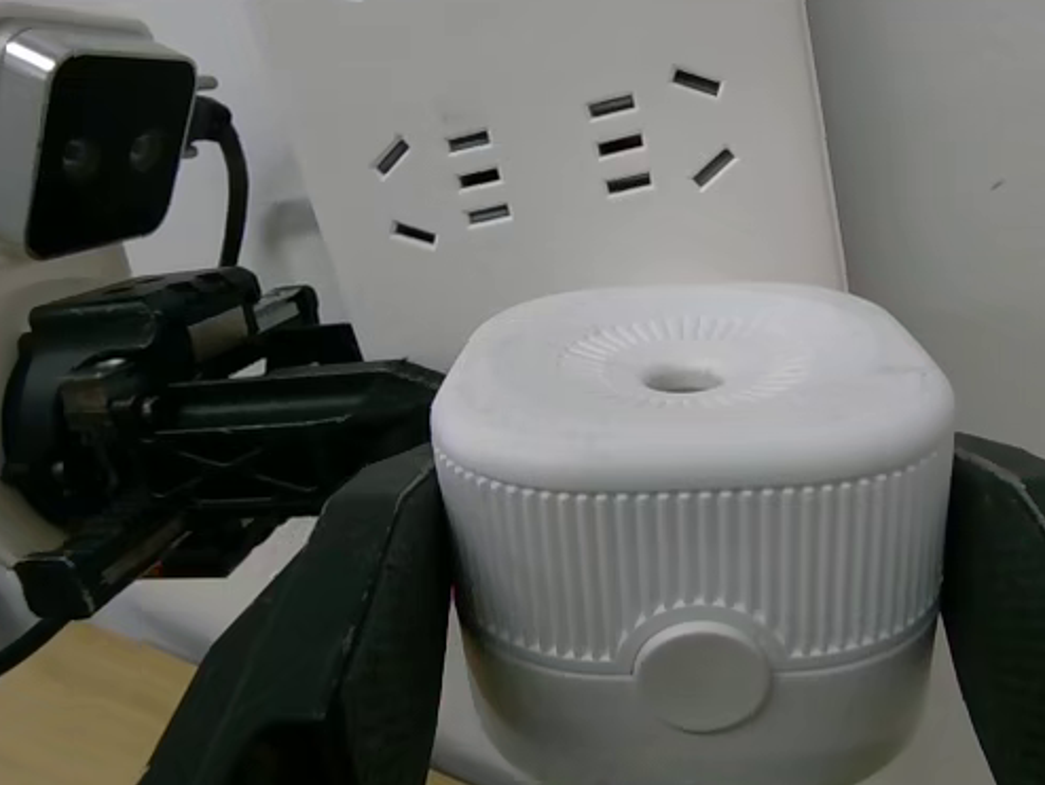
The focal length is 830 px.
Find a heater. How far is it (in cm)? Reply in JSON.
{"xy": [694, 500], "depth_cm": 7.5}
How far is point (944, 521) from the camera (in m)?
0.087
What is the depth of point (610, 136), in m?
0.130
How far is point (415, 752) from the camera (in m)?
0.076
